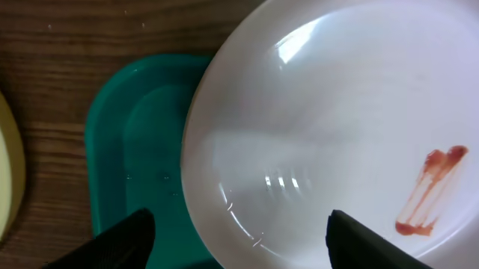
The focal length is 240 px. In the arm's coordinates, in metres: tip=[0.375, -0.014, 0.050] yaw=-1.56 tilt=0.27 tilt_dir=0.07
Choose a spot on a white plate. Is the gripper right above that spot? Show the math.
White plate: pixel (337, 94)
Where the gripper would land: (240, 180)
Offset right in the picture: about 0.051 m
Offset up in the picture: about 0.048 m
Picture right, in the arm's axes = (cos(yaw), sin(yaw)) = (cos(-1.56), sin(-1.56)) = (0.011, -1.000)
Picture up, in the arm's axes = (-sin(yaw), cos(yaw)) = (1.000, 0.011)
Move = offset right * picture right + offset up * picture up = 0.051 * (0.011, -1.000) + 0.048 * (1.000, 0.011) = (0.049, -0.050) m
Goal = tip + move = (0.375, -0.014) + (0.049, -0.050) = (0.424, -0.064) m
Distance to move = sqrt(0.049^2 + (-0.050)^2) = 0.070 m
Lined up (within 0.02 m)? 0.070 >= 0.02, so no
